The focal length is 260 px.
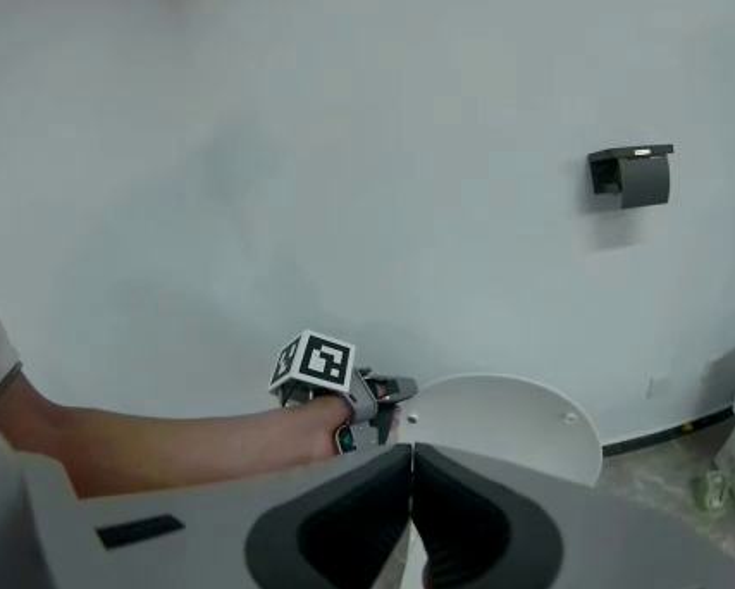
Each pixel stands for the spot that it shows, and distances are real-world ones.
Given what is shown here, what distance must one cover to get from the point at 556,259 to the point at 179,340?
4.433 feet

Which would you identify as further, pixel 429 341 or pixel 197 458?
pixel 429 341

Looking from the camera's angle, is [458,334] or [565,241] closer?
[565,241]

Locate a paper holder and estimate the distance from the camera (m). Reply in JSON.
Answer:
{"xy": [632, 171], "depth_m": 0.341}

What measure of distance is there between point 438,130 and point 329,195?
1.060ft

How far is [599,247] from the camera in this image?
19.28 inches

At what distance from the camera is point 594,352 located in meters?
0.57

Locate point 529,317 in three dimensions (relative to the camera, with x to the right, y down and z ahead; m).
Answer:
(0.436, 0.059, 0.614)

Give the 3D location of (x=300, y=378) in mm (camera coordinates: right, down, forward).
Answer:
(-70, 83, 255)

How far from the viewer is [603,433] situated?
628mm

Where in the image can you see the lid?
(506, 424)

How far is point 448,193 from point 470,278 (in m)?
0.22

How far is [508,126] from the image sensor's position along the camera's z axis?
488 mm

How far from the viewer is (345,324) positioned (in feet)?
2.70

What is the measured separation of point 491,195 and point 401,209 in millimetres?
223

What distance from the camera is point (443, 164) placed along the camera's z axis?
570mm

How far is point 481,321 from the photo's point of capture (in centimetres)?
66.8

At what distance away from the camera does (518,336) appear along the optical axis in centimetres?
64.1
